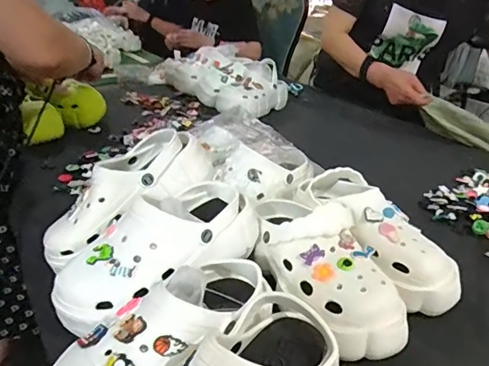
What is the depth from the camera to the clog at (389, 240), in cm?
62.6
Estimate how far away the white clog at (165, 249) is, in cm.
53.0
